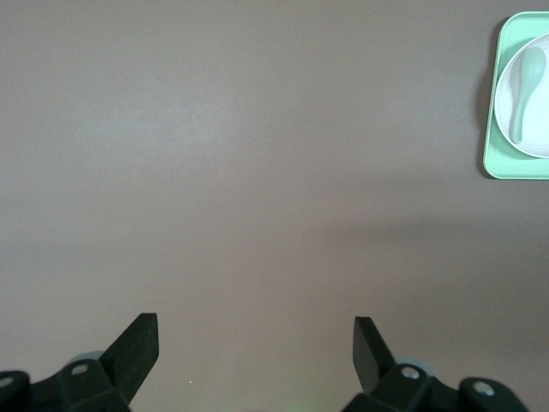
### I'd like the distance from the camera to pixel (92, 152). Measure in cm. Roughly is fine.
60 cm

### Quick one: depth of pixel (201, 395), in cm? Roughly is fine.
68 cm

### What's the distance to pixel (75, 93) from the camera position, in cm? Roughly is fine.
58 cm

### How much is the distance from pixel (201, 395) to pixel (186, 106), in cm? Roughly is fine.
57 cm

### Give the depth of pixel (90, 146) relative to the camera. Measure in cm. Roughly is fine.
59 cm

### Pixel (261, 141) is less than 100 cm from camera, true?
Yes

